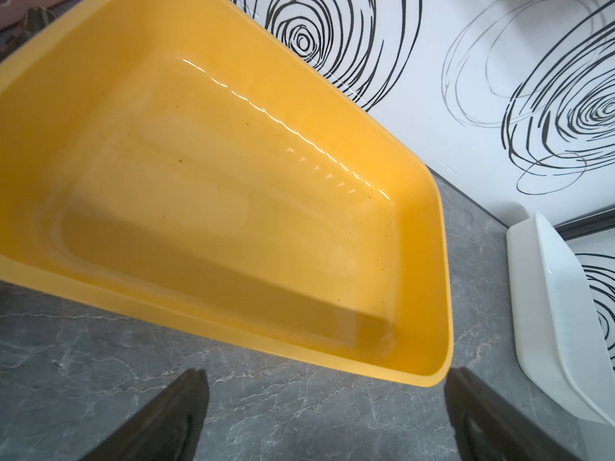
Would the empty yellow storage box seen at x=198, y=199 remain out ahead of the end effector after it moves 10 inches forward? nope
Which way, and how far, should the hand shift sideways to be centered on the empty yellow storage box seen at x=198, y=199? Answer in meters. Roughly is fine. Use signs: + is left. 0.11
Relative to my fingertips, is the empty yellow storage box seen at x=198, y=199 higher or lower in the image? higher
